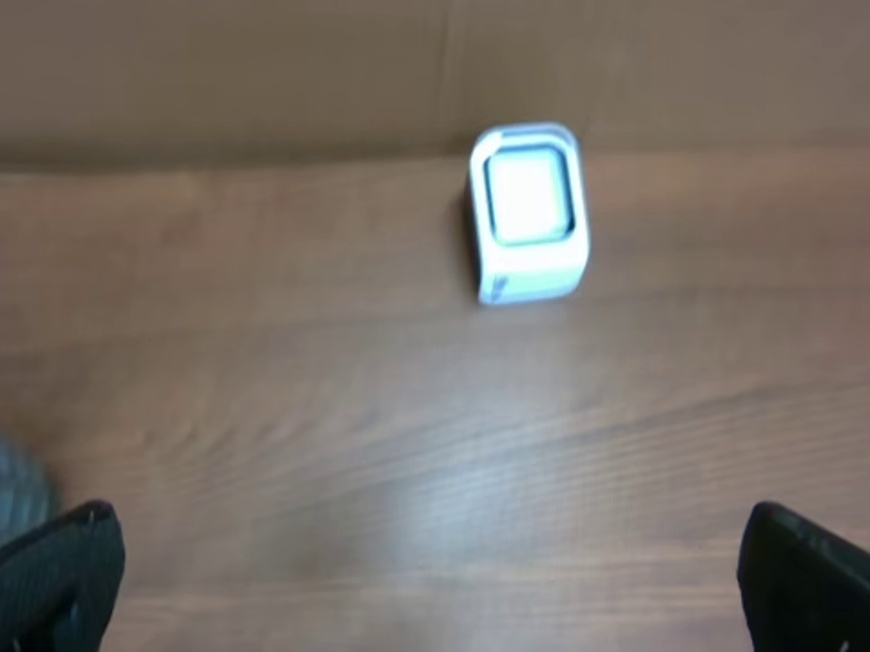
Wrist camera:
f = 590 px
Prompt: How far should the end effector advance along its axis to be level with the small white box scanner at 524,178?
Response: 16.5 inches from the fingertips.

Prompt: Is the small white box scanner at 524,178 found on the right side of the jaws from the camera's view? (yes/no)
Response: yes

